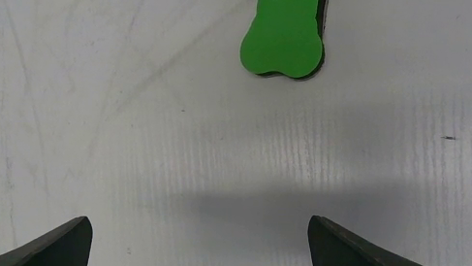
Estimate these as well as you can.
**Question:** Point to the green bone-shaped eraser, then give the depth in inches.
**Answer:** x=289, y=6, 7.2 inches

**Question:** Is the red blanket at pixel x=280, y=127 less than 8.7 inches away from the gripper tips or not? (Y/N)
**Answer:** No red blanket in view.

